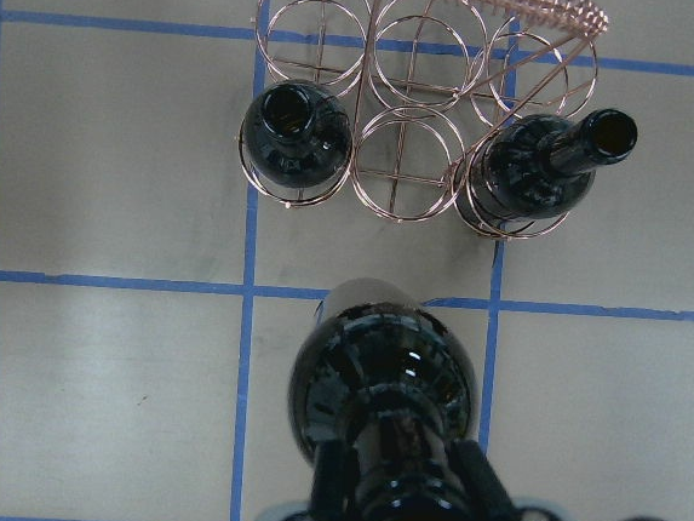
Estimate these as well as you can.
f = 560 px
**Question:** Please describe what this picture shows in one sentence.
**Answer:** A dark, glossy bottle is seen close to the camera above a pale surface marked with a grid of blue lines, near a copper-coloured wire rack that holds two dark bottles.

**Question:** How far from the camera would you say the held bottle at column 386, row 372 is (inches)?
**Answer:** 7.4in.

**Question:** How far are the point at column 389, row 270 and the held bottle at column 386, row 372 from each other (inches)?
**Answer:** 13.7in.

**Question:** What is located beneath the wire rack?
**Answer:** A pale surface with blue lines

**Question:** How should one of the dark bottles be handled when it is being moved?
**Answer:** It should be gripped firmly but gently and kept upright, as it may be breakable.

